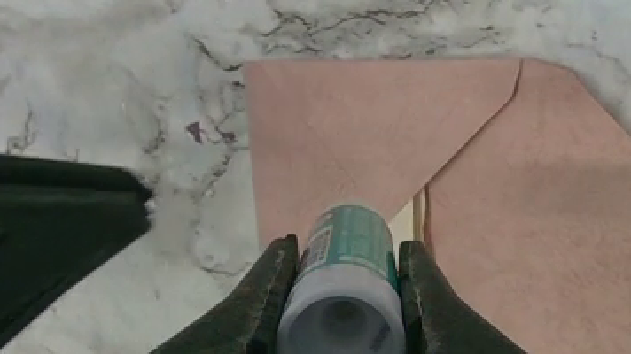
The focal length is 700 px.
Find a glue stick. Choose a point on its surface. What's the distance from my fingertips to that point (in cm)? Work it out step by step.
Where the fingertips would meet: pixel (357, 259), depth ≈ 14.9 cm
Glue stick: pixel (341, 340), depth ≈ 10.7 cm
Forward = object depth − fingertip depth = 10.7 − 14.9 = -4.2 cm
Right of the fingertips ≈ -0.1 cm
Down from the fingertips ≈ 0.7 cm
Straight-line distance = √(forward² + right² + down²) = √((-4.2)² + (-0.1)² + 0.7²) = 4.3 cm
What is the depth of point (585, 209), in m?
0.228
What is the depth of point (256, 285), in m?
0.115
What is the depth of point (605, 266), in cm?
23.0
